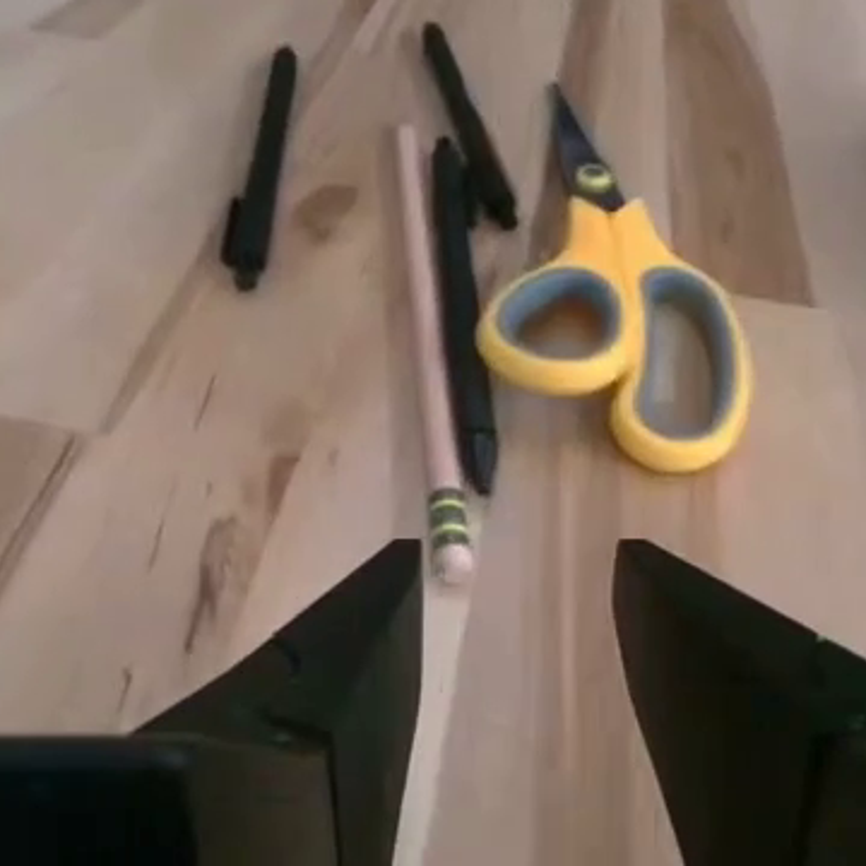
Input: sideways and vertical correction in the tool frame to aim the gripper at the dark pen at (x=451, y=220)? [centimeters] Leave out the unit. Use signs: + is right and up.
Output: [-1.2, 3.3]
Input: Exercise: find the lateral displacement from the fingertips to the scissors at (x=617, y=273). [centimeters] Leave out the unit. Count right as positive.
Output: 3.3
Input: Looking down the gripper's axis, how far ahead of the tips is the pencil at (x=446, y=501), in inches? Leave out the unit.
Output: 2.4
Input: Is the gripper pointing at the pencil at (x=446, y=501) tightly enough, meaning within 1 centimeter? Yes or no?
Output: No
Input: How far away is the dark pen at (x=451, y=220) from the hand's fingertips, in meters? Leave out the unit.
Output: 0.154
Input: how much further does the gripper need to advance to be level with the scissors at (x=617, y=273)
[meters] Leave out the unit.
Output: 0.117
